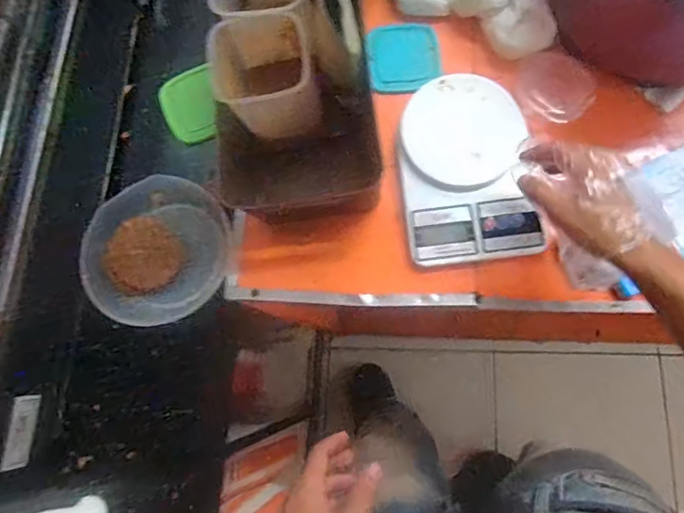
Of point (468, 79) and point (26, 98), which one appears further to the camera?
point (468, 79)

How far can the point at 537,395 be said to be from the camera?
1329 millimetres

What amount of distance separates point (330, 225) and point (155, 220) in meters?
0.191

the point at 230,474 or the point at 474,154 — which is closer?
the point at 474,154

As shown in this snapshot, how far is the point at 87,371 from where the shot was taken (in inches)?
25.88

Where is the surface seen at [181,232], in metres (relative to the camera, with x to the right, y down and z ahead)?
(-0.173, -0.032, 0.645)

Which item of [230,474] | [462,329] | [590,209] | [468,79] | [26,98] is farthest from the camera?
[462,329]

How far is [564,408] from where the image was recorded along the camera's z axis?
1.304 metres

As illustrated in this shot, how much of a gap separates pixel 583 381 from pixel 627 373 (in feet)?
0.332

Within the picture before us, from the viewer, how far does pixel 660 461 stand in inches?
46.74

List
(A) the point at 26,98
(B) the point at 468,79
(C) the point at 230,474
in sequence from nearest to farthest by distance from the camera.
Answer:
(A) the point at 26,98, (B) the point at 468,79, (C) the point at 230,474

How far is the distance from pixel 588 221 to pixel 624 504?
0.736 ft

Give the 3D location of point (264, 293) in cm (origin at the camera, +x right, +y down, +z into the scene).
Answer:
(-8.2, 3.7, 65.2)

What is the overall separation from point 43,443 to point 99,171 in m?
0.286

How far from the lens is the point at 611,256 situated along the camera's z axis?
42.3 cm

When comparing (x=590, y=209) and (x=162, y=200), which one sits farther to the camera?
(x=162, y=200)

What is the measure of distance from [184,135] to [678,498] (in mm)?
1225

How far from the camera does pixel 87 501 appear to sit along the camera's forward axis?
2.057 feet

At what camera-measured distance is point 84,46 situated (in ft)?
2.132

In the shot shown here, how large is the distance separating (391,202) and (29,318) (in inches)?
15.66

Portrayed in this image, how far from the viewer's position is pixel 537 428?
1329mm

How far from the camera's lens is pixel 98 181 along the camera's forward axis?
66.5cm

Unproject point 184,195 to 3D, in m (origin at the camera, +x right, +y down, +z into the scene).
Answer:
(-0.170, -0.072, 0.639)
